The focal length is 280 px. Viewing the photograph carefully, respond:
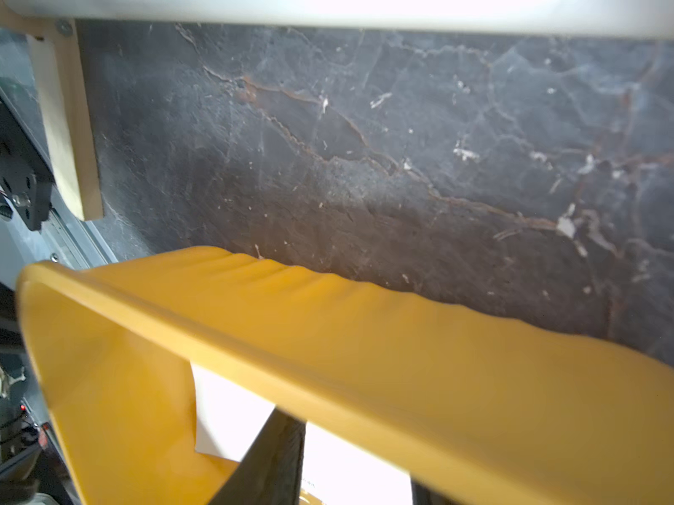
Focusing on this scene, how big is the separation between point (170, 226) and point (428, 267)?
0.489 ft

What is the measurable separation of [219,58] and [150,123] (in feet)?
0.20

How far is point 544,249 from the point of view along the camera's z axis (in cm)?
7.8

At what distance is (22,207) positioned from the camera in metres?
0.26

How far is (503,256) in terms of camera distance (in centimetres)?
8.4

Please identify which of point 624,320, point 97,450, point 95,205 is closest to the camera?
point 624,320

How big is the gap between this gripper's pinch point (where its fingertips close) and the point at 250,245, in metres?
0.08

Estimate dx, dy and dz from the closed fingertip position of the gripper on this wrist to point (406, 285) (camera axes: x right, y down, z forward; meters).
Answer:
(0.020, -0.037, 0.006)

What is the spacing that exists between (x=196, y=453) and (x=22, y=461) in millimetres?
776

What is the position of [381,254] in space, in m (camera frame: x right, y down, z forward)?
(0.017, 0.001, 0.105)

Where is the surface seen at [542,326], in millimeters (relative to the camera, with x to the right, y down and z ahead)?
(63, 21, 83)

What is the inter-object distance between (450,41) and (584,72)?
0.03 meters

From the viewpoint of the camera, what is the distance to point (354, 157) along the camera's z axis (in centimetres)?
10.0

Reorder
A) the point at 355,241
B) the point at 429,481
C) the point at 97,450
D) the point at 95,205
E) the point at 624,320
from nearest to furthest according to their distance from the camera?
the point at 429,481, the point at 624,320, the point at 355,241, the point at 97,450, the point at 95,205

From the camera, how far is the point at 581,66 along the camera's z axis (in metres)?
0.06

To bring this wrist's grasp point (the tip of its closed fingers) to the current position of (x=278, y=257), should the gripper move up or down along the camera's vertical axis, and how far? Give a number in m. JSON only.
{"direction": "up", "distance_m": 0.046}

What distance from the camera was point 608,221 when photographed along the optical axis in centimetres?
6.9

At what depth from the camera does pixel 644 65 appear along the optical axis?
5.9 cm

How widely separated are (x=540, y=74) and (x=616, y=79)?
0.052ft

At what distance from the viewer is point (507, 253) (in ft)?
0.27

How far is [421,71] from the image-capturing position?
82 millimetres

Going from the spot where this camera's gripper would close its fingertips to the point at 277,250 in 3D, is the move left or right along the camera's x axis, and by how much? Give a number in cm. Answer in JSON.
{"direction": "left", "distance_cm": 3.3}

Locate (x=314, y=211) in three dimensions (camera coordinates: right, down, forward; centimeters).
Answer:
(-0.9, -1.6, 11.5)

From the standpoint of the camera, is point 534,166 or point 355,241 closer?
point 534,166

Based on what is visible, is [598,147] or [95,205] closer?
[598,147]

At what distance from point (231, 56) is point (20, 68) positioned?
0.710 ft
